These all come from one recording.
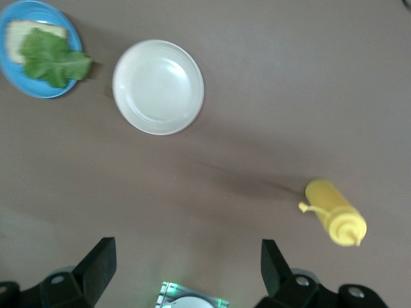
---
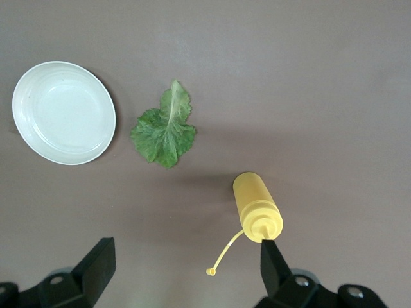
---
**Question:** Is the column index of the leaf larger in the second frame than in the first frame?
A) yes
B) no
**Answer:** A)

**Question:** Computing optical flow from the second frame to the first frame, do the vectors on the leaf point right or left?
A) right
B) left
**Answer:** B)

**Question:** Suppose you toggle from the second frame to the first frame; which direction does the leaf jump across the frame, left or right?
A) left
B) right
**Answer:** A)

